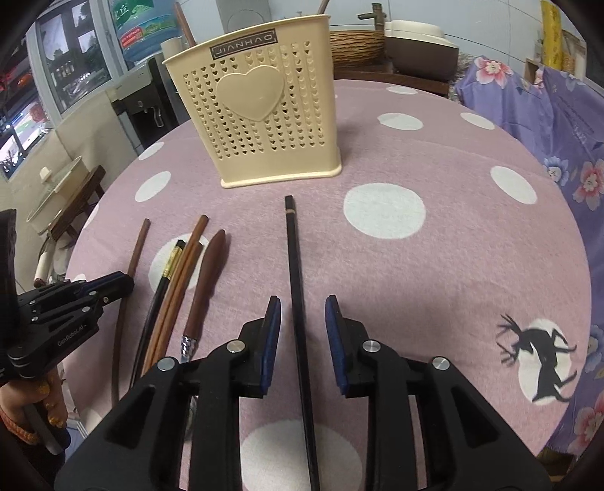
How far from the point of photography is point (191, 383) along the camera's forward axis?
64 mm

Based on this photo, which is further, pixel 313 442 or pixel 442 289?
pixel 442 289

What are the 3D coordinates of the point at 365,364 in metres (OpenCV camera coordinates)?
(0.022, 0.043, 0.072)

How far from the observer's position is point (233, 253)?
181mm

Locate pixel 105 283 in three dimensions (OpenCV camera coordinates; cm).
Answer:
(-16.4, 3.3, 13.8)

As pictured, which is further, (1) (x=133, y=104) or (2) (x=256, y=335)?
(1) (x=133, y=104)

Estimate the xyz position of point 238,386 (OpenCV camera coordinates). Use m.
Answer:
(-0.021, 0.047, 0.065)

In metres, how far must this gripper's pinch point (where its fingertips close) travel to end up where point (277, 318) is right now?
0.024

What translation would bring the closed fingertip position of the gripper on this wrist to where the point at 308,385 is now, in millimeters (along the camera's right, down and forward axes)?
(2, 42, -17)

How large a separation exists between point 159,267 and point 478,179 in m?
0.336

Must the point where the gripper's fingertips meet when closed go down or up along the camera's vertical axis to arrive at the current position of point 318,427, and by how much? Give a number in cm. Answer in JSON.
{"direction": "down", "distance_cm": 6.3}

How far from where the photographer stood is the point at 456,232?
0.158m

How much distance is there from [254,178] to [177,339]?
17.0cm

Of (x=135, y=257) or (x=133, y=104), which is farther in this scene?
(x=133, y=104)

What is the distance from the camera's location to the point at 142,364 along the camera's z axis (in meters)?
0.128

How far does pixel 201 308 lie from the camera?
0.148m

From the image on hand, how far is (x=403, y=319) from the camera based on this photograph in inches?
5.00

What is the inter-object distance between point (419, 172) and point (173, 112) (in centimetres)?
90.6

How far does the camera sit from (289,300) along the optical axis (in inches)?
5.85

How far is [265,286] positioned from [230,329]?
0.128ft

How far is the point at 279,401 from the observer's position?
0.109 metres

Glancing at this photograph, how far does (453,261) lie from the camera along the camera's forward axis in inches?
5.65

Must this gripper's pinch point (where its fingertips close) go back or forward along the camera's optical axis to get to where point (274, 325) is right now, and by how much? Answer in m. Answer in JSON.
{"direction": "back", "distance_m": 0.029}

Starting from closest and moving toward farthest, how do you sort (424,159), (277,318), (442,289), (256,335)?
1. (256,335)
2. (277,318)
3. (442,289)
4. (424,159)

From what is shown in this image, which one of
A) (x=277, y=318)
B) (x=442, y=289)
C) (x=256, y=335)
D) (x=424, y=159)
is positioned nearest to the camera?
(x=256, y=335)

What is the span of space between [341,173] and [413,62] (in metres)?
0.563

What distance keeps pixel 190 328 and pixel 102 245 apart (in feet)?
0.728
